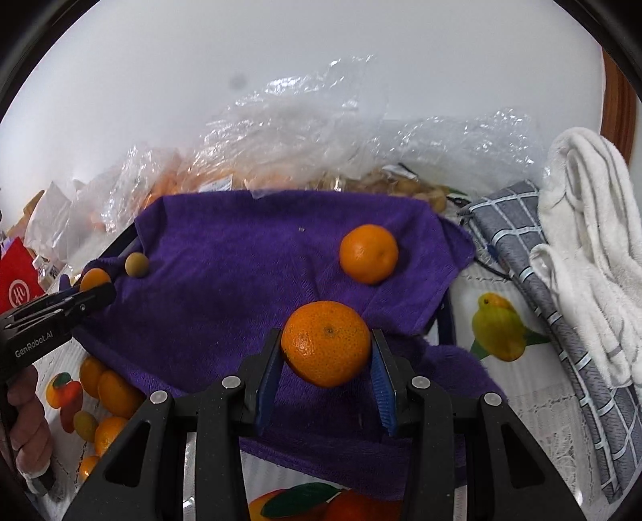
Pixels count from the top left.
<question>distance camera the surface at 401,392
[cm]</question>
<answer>7.0 cm</answer>
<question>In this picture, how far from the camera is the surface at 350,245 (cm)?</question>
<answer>17.0 cm</answer>
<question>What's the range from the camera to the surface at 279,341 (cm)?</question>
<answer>10.5 cm</answer>
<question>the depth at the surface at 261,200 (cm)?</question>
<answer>23.7 cm</answer>
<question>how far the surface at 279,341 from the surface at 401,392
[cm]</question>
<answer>5.7 cm</answer>
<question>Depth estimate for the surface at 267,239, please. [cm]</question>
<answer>23.0 cm</answer>
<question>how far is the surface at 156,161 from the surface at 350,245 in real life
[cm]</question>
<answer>32.3 cm</answer>
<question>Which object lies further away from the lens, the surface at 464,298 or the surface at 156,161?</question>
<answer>the surface at 156,161</answer>
